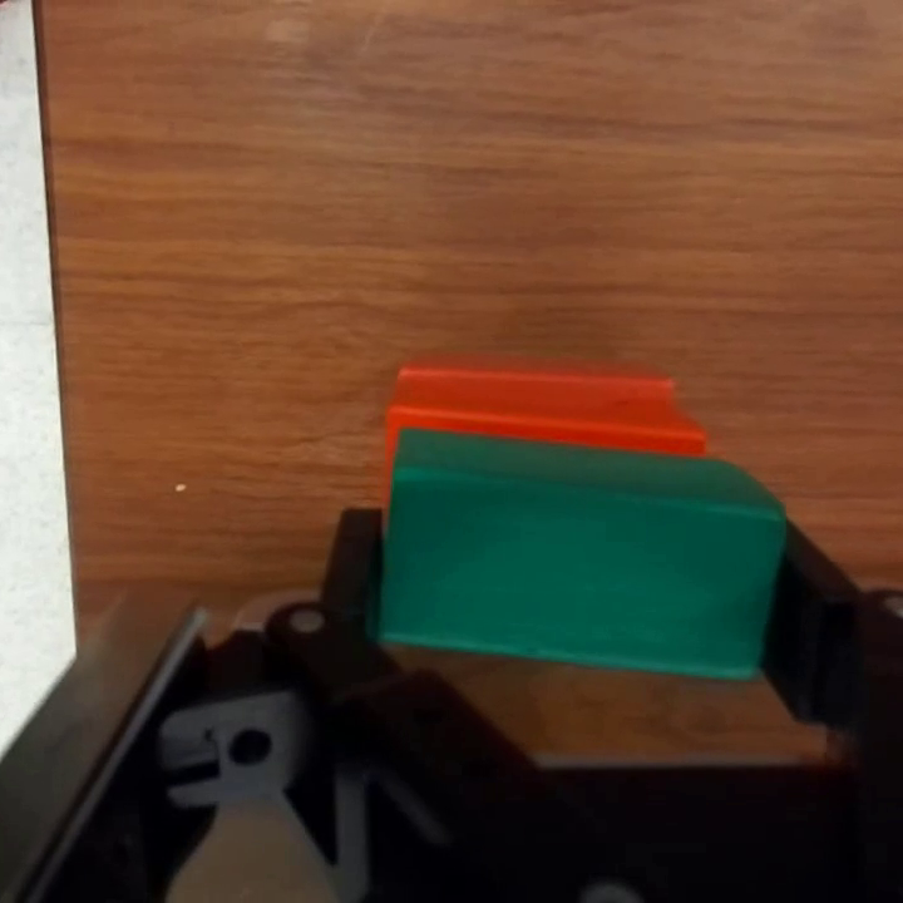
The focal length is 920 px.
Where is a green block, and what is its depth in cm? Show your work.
Position in the image: (575, 553)
Endpoints: (386, 535), (775, 574)
Apparent span = √((775 - 386)² + (574 - 535)²) = 391 px
True span ≈ 6.3 cm
Depth = focal length × true span / apparent span = 920 × 6.3 / 391 = 14.8 cm
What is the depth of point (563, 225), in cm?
26.7
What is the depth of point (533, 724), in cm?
30.8
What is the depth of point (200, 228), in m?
0.27
